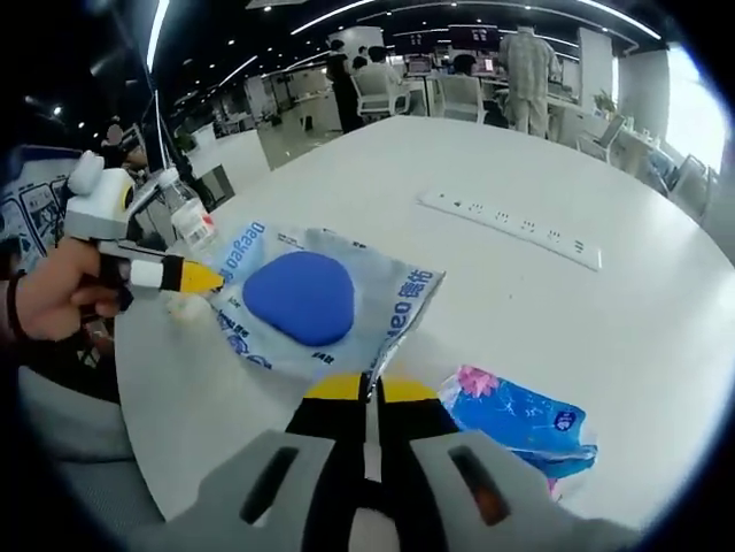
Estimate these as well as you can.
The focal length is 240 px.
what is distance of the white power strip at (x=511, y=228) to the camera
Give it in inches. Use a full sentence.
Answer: Measured from the camera, the white power strip at (x=511, y=228) is 11.3 in away.
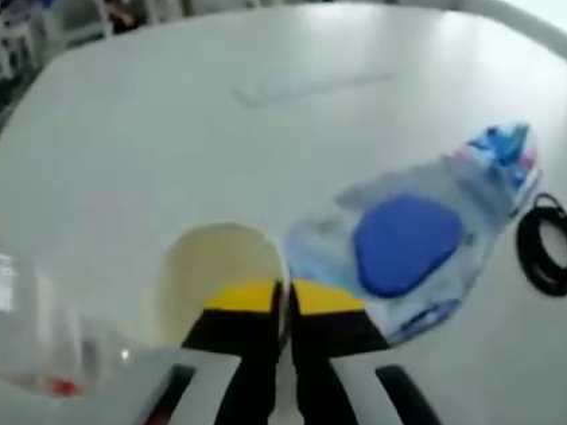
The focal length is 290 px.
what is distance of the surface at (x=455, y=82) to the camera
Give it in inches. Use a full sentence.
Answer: Measured from the camera, the surface at (x=455, y=82) is 16.8 in away.
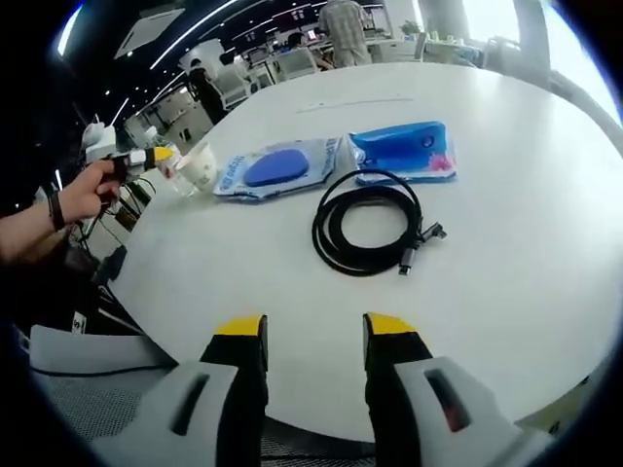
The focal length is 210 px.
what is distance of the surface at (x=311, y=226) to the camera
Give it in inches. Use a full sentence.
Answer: Measured from the camera, the surface at (x=311, y=226) is 8.8 in away.
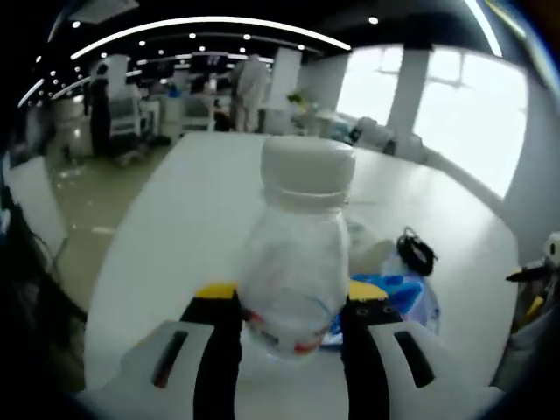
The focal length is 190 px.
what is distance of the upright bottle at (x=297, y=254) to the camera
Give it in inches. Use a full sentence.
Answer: Measured from the camera, the upright bottle at (x=297, y=254) is 2.4 in away.
